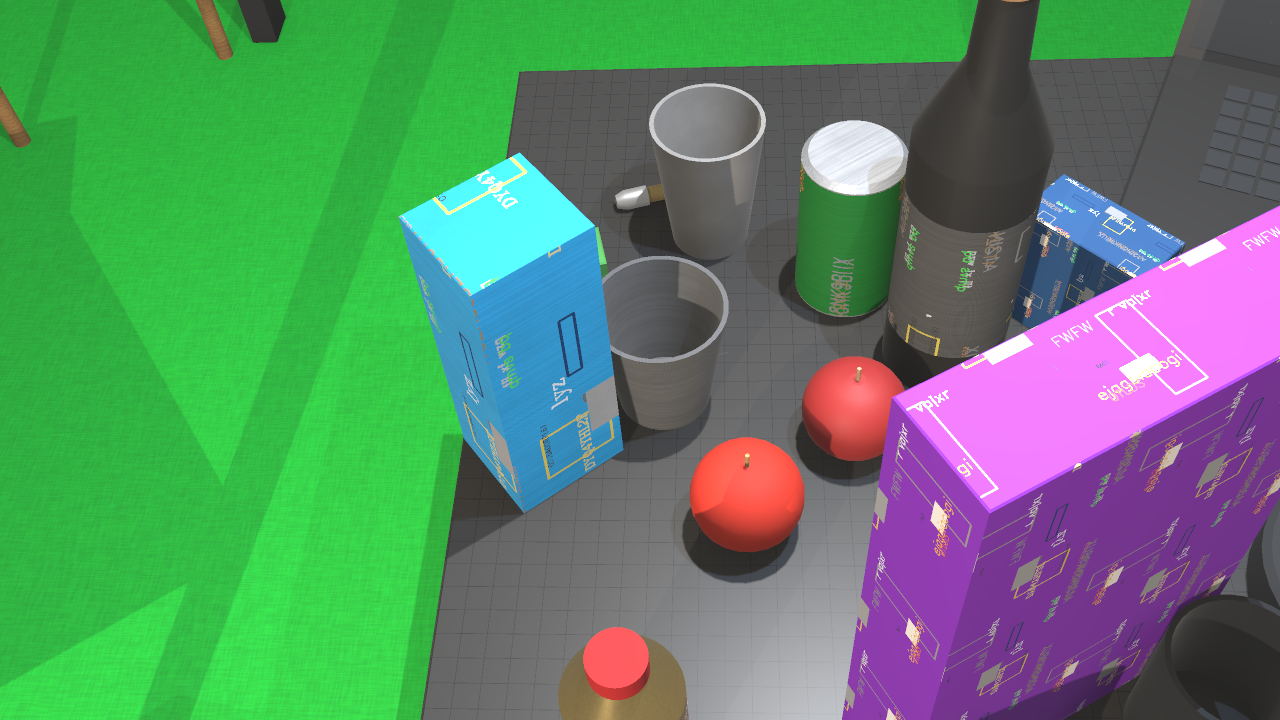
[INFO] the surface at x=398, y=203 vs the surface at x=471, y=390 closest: surface at x=471, y=390
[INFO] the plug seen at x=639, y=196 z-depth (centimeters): 93
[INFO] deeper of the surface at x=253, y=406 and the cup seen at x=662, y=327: surface at x=253, y=406
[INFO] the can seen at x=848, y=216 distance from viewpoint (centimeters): 78
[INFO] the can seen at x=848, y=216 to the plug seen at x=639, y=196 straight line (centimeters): 20
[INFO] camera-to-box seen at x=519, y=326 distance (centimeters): 66
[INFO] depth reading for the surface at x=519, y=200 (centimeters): 66
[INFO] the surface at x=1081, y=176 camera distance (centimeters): 93
